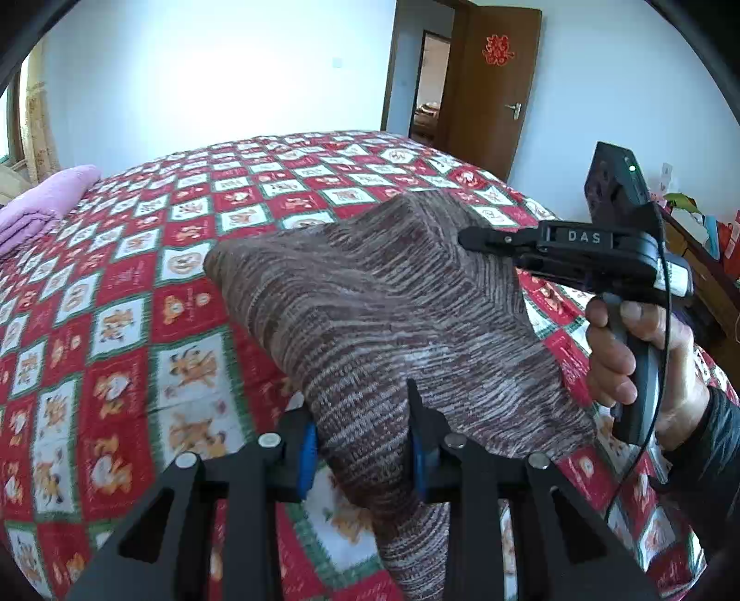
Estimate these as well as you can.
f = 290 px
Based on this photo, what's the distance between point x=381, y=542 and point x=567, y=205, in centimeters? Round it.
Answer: Around 236 centimeters, point to point.
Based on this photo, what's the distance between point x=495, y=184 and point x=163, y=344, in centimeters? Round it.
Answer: Around 84 centimeters, point to point.
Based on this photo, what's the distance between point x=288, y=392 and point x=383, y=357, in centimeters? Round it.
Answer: Around 15 centimeters, point to point.
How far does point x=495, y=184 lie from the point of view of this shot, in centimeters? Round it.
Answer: Around 68 centimeters.
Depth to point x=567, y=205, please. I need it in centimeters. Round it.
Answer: Depth: 160 centimeters.
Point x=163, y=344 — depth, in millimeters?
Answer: About 242 millimeters from the camera.
